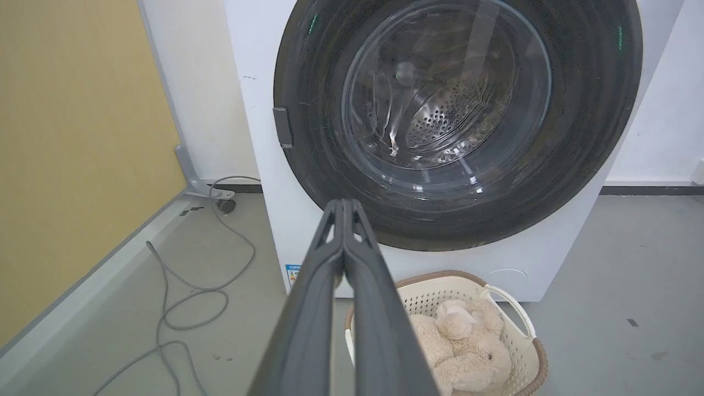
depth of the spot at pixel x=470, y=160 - 49.0 cm
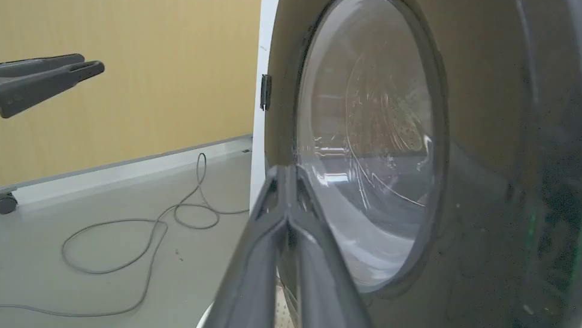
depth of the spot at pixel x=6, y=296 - 60.9 cm
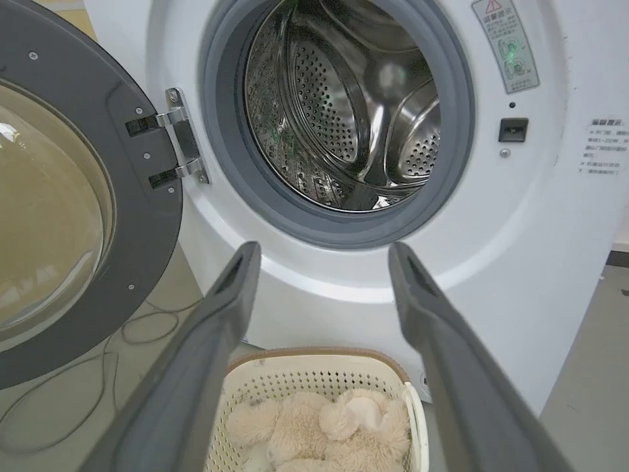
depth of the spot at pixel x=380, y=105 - 68.9 cm
